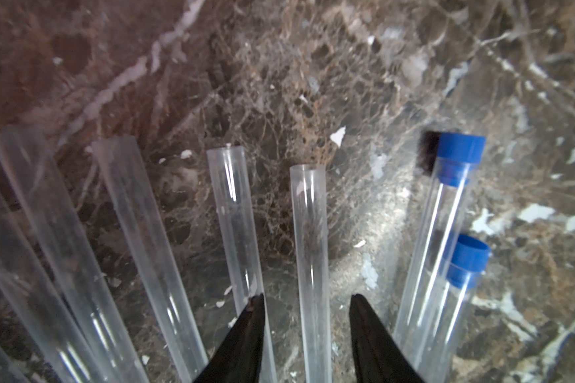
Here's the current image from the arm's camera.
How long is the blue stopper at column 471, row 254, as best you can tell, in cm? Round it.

approximately 2 centimeters

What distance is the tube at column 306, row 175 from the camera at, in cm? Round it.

approximately 10 centimeters

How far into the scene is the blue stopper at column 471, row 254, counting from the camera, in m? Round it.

approximately 0.09 meters

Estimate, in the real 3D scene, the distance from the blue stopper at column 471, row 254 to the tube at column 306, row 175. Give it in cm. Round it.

approximately 8 centimeters

